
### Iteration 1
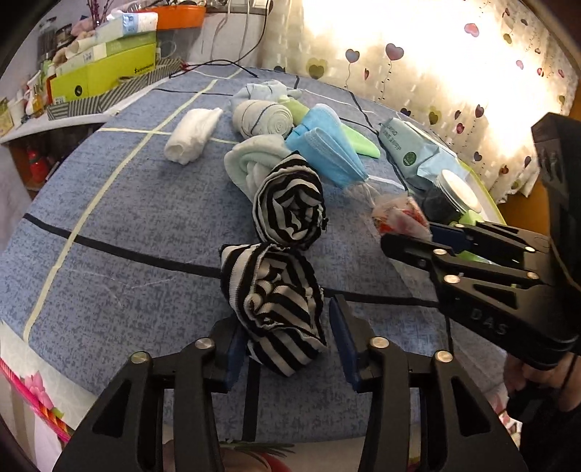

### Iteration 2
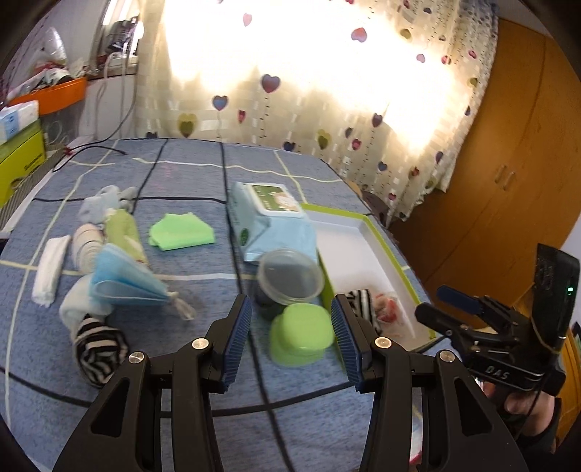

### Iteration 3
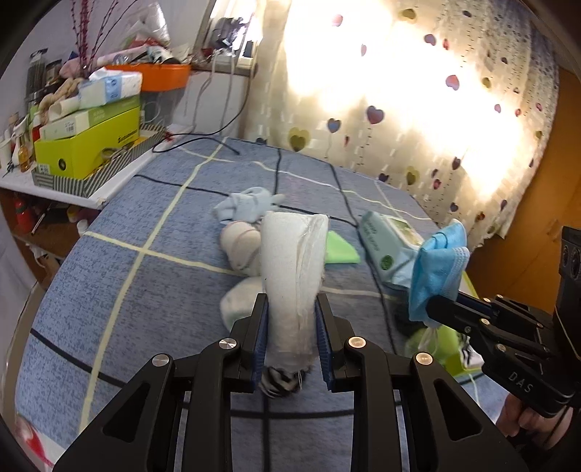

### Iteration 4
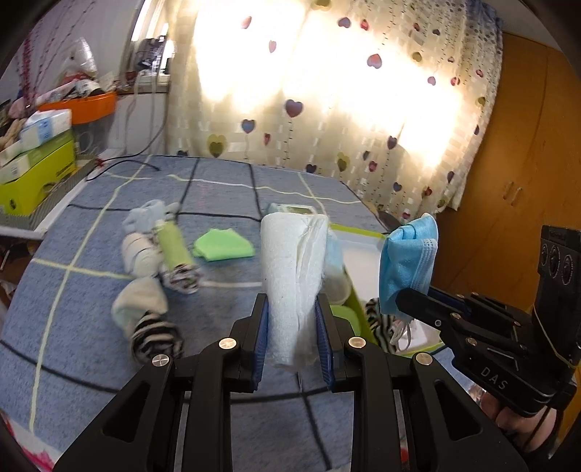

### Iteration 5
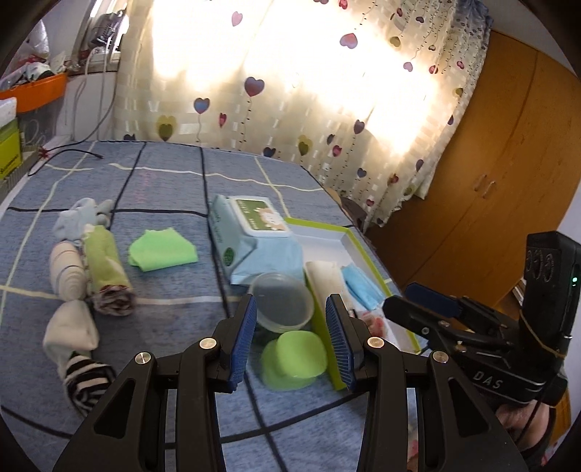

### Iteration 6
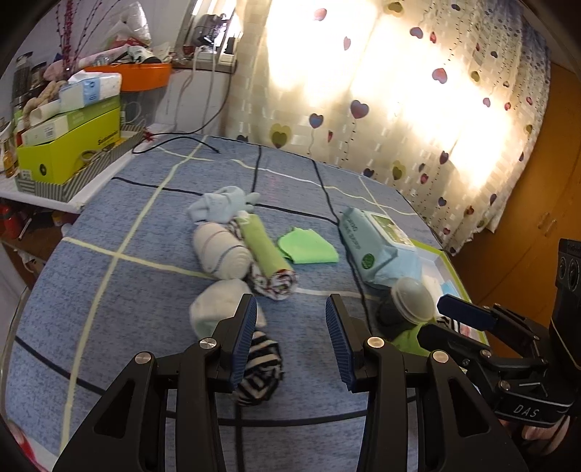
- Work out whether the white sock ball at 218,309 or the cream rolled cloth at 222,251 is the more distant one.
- The cream rolled cloth.
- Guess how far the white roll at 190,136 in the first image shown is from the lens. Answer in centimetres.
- 17.6 cm.
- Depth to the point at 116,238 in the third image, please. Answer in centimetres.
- 22.7 cm.
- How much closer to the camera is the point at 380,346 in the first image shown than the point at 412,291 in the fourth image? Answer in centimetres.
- 6.5 cm.
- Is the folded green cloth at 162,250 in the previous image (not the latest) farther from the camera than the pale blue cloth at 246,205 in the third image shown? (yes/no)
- No.
